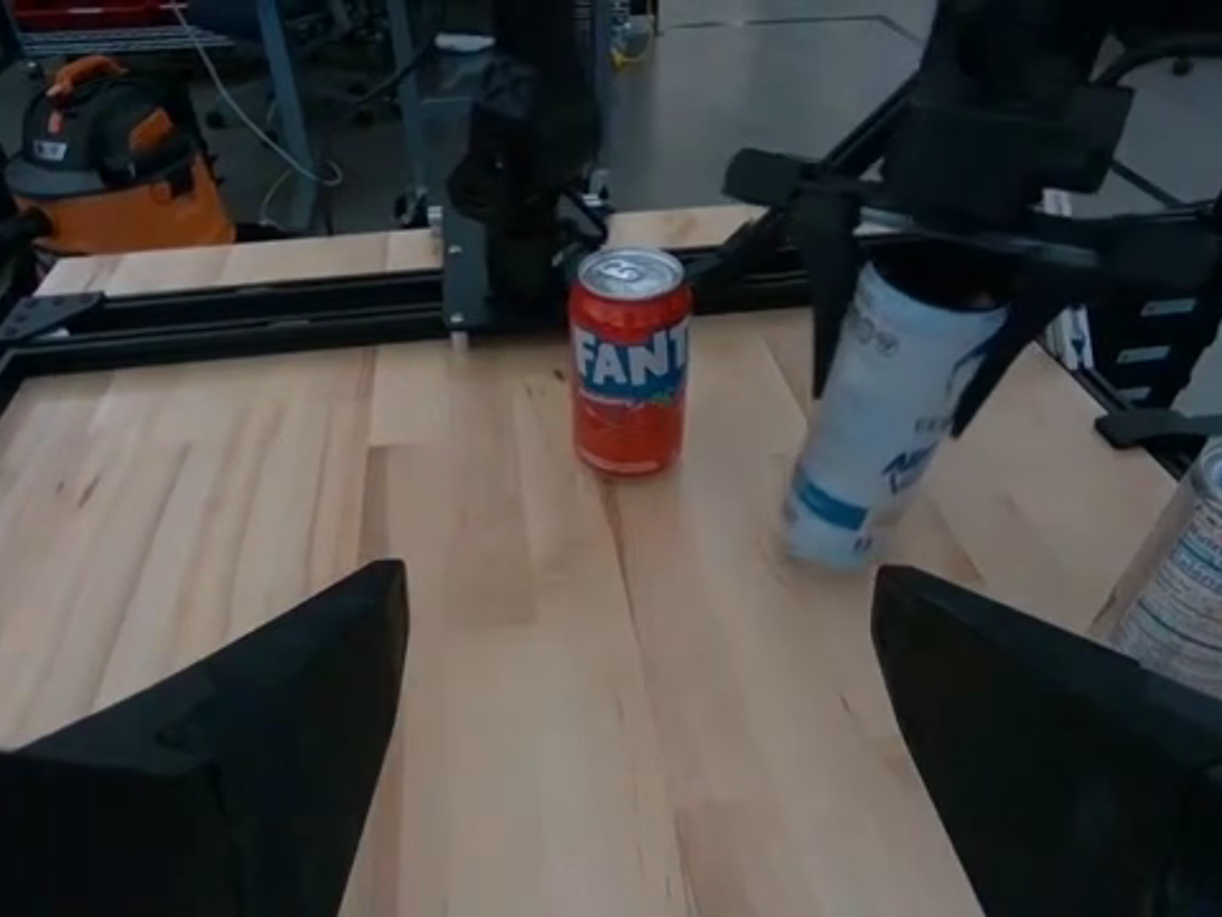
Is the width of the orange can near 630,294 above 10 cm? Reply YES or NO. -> NO
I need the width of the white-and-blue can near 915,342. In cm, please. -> Around 5.7 cm across.
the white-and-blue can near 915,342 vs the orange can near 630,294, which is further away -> The orange can sits farther back.
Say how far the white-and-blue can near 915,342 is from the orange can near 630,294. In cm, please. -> approx 14.4 cm
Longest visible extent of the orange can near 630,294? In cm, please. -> Estimated 12.6 cm.
